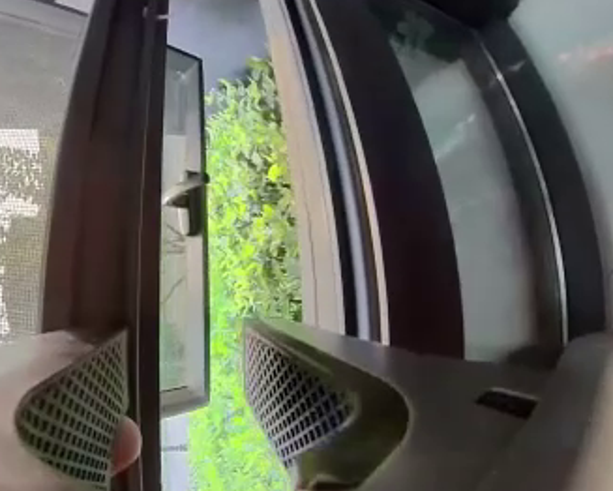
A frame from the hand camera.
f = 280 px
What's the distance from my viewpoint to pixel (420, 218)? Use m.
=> ~0.192m
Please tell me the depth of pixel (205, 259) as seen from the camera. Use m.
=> ~0.454m
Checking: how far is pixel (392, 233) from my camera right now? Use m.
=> ~0.168m
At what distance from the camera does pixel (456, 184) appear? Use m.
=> ~0.784m
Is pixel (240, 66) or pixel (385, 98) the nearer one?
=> pixel (385, 98)
